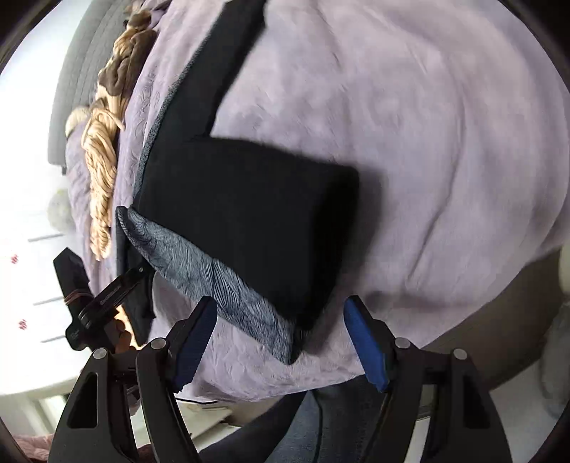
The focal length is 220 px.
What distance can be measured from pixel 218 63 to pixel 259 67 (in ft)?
0.217

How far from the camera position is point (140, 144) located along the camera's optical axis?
1.017 ft

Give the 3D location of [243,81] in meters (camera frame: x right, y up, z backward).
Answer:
(-0.035, 0.147, -0.160)

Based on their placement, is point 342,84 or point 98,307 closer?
point 342,84

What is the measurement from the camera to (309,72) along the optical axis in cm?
12.7

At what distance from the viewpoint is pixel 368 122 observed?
4.54 inches

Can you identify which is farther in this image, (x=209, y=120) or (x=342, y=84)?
(x=209, y=120)

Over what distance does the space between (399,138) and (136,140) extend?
1.385ft

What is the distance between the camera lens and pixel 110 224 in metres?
0.556

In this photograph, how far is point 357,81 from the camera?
110 millimetres

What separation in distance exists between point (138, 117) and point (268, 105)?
13.35 inches

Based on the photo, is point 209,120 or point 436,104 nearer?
point 436,104

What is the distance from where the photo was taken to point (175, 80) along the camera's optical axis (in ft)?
0.807

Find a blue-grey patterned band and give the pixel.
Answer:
(222, 286)

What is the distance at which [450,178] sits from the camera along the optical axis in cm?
9.4

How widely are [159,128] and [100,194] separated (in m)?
0.447

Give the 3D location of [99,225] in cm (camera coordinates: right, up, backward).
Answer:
(-61.9, 5.6, -55.8)

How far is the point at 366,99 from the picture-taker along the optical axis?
0.365ft
